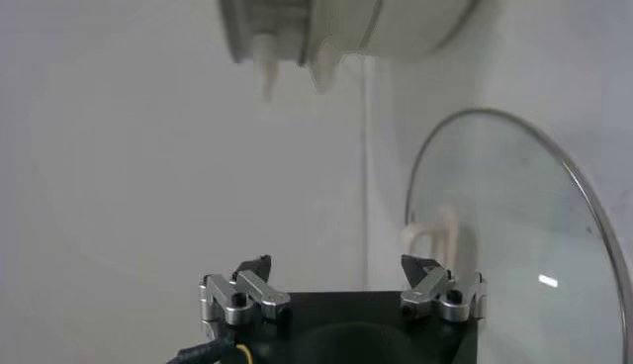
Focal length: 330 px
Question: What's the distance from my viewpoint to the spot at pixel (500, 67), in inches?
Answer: 10 in

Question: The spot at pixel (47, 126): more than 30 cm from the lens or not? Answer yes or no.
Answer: yes

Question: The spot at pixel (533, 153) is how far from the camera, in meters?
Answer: 0.24 m

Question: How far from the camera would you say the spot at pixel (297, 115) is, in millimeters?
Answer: 622 mm

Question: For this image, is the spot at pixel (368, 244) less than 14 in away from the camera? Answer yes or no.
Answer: no

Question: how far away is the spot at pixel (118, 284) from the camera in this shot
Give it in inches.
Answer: 25 in

